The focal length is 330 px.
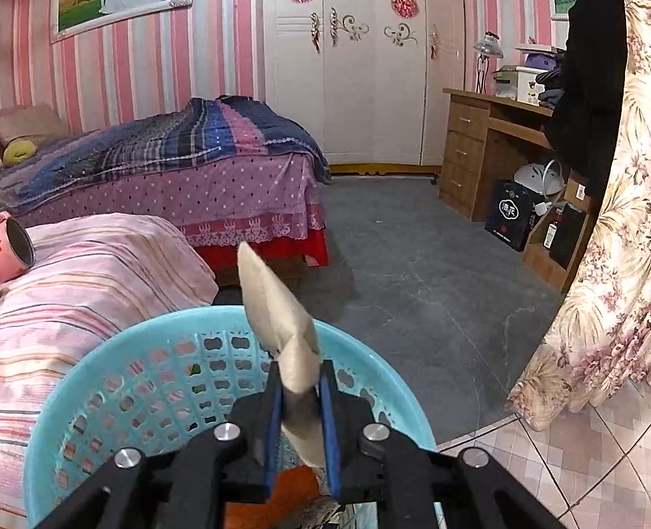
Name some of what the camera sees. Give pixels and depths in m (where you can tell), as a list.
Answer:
- orange wrapper (293, 493)
- basket (97, 403): 0.180 m
- beige paper scrap (282, 324): 0.115 m

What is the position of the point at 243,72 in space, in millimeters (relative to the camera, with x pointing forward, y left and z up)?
(2327, 649, 1617)

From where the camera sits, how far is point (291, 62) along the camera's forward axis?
6.149ft

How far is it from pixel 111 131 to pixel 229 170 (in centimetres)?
125.1

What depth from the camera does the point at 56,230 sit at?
1.224 ft

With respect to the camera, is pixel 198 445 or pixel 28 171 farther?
pixel 28 171

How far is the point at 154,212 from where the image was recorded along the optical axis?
827 mm

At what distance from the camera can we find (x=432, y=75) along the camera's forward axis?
211.5 cm

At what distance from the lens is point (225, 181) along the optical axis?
0.843 m

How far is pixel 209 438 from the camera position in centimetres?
6.7

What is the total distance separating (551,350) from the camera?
1.727 feet

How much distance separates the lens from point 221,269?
0.971m

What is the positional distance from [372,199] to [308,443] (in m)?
1.942

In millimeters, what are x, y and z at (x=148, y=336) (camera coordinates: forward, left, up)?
(222, 136, -55)

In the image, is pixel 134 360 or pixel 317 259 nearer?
pixel 134 360

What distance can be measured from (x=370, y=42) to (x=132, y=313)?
2352 mm

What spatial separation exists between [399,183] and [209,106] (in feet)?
4.749

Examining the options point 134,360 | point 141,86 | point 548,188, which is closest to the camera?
point 134,360
